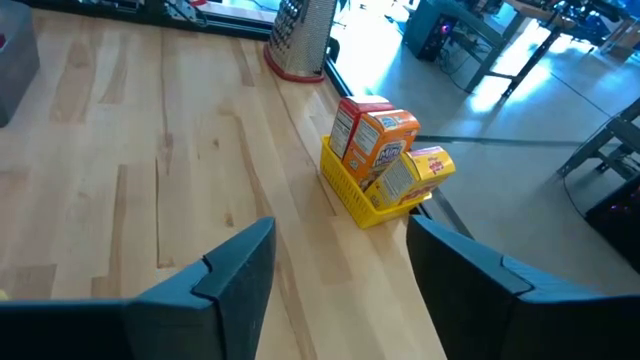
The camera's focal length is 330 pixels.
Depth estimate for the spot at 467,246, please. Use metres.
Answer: 0.080 m
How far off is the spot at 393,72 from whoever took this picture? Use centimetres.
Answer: 298.2 cm
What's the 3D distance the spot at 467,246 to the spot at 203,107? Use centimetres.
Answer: 53.2 cm
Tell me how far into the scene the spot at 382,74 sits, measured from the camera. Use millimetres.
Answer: 2885 mm
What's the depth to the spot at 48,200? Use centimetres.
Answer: 35.5 cm
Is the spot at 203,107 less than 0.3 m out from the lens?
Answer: no
